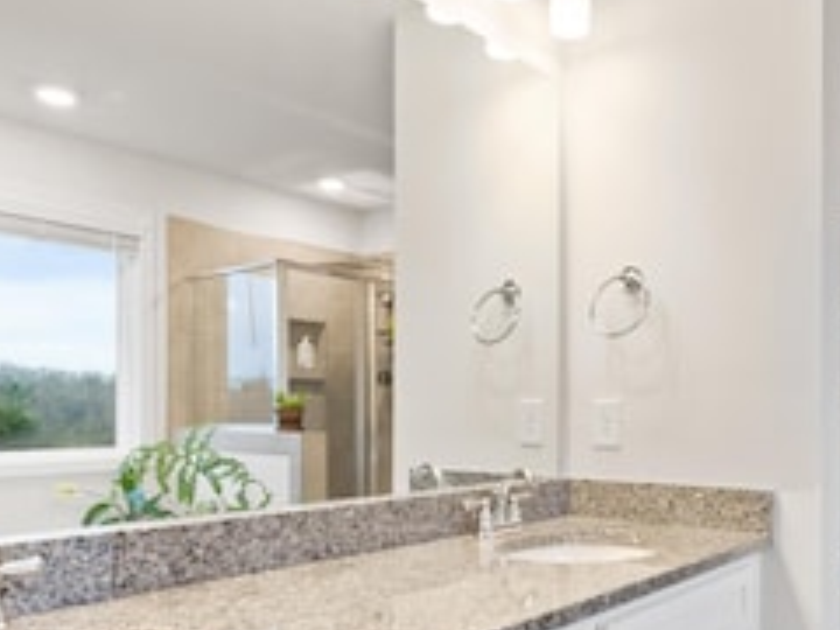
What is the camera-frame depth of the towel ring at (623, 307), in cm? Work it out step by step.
Opposite edges: (619, 268), (619, 339)
Physical size across the line of sight ≈ 17.8 cm
Apparent size = 339 - 268 = 71 px
Focal length ≈ 850 px
Depth = focal length × physical size / apparent size = 850 × 17.8 / 71 = 213.1 cm
